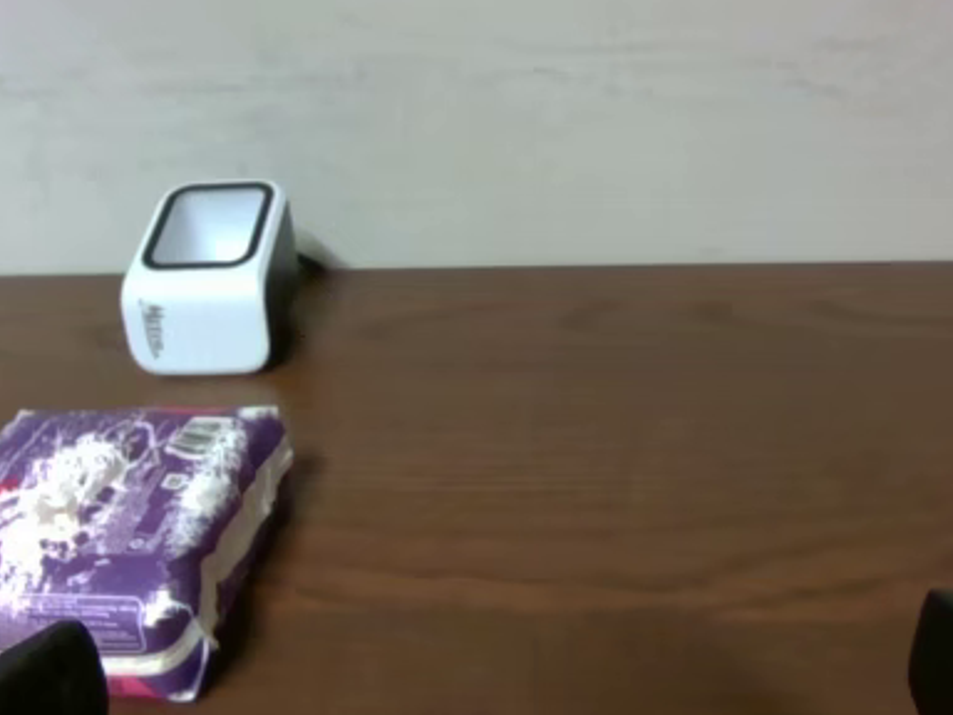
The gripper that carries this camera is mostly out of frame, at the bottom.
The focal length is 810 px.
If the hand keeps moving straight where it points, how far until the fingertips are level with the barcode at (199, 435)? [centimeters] 22.6 centimeters
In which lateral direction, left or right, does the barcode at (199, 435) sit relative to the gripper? left
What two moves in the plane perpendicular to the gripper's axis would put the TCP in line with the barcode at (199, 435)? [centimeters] left 12.2 centimeters and down 8.8 centimeters
